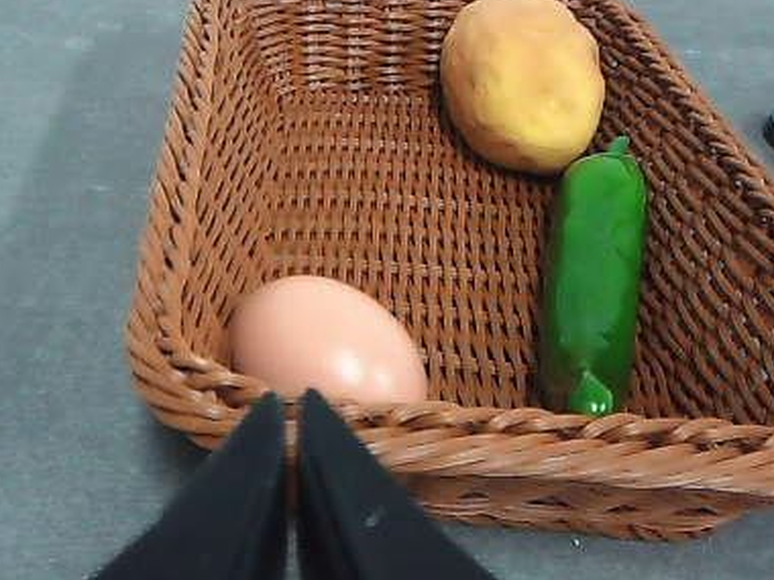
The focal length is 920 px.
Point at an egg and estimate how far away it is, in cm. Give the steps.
Location: (306, 332)
Edges: (230, 330), (415, 344)
Size in pixels = sqrt((415 - 230)^2 + (344 - 330)^2) = 186 px
Real size ≈ 5.0 cm
Depth = focal length * real size / size in pixels = 920 * 5.0 / 186 = 24.7 cm
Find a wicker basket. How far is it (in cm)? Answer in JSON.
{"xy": [314, 159], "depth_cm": 38.6}
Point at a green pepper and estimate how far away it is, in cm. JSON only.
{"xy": [599, 214], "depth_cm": 31.4}
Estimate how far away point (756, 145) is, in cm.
45.8
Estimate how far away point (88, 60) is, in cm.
45.8
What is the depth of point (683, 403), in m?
0.280
